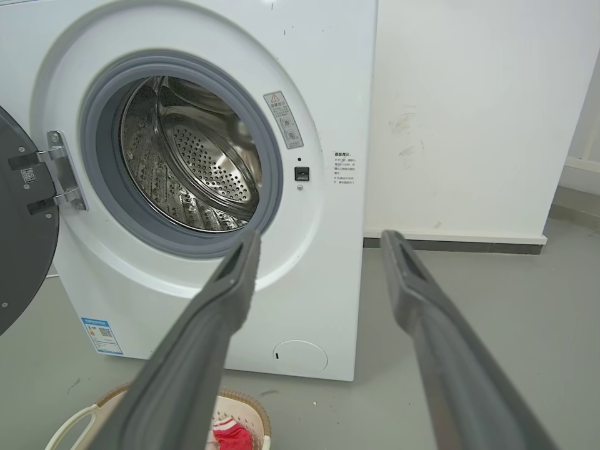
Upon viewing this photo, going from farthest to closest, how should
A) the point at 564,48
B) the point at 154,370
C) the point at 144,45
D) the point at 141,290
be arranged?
the point at 564,48 → the point at 141,290 → the point at 144,45 → the point at 154,370

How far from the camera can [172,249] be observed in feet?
1.913

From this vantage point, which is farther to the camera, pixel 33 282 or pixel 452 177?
pixel 452 177

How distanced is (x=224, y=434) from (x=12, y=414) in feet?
1.666

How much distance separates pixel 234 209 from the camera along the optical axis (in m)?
0.895

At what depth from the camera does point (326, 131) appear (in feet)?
1.375

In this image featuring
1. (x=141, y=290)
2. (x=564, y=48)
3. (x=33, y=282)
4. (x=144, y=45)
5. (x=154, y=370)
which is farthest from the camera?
(x=564, y=48)

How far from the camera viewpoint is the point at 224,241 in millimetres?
562

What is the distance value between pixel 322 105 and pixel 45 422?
82.7cm

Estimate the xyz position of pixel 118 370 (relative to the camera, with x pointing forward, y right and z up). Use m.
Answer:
(0.744, -0.432, -0.346)

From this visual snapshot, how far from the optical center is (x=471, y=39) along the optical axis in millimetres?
812

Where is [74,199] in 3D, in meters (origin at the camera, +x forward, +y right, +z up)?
(0.556, -0.401, 0.046)

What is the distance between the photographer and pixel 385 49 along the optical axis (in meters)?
0.857

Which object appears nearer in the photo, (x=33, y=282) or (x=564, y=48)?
(x=33, y=282)

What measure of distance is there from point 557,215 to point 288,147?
57.56 inches

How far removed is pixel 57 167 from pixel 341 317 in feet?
1.812

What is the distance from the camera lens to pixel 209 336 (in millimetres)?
75

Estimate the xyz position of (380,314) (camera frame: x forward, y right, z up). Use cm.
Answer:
(85.7, 22.6, -25.2)

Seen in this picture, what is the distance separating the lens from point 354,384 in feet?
2.223

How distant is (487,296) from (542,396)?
32.2cm

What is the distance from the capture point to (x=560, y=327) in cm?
76.8

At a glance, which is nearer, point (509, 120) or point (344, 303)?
point (344, 303)

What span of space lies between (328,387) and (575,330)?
2.208ft
